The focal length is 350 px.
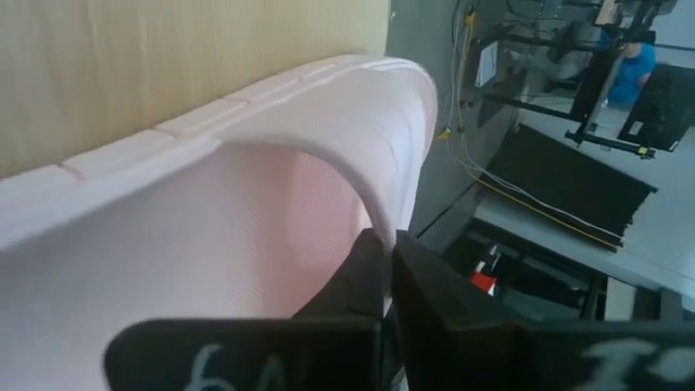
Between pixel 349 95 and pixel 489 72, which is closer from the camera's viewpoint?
pixel 349 95

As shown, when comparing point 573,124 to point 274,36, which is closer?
point 274,36

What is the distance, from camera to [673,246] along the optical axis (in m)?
3.54

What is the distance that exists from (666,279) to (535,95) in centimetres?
233.6

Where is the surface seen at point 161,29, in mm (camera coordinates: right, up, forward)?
(-51, 44, 95)

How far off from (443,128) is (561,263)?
8.546 ft

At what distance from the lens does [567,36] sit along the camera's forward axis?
2.56 m

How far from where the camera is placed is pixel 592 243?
3889mm

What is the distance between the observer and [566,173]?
3.73 meters

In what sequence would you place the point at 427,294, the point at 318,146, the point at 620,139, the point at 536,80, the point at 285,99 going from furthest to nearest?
the point at 536,80
the point at 620,139
the point at 285,99
the point at 318,146
the point at 427,294

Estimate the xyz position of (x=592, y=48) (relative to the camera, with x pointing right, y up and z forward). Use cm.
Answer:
(168.6, 100.1, 241.1)

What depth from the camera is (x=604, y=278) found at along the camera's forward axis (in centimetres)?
394.7

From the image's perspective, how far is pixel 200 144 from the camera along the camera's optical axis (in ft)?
0.30

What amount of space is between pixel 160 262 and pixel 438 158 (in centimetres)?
301.4

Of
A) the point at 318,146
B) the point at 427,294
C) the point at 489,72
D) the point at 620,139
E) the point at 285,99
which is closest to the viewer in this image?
the point at 427,294

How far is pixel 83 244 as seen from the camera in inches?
3.27

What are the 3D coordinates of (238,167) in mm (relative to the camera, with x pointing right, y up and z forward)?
(-34, 8, 112)

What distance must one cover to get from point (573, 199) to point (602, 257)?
868mm

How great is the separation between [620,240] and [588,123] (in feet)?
5.99

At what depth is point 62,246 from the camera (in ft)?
0.26

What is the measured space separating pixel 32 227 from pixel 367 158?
0.07 meters

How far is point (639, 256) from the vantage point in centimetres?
372.2

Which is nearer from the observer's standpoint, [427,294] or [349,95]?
[427,294]
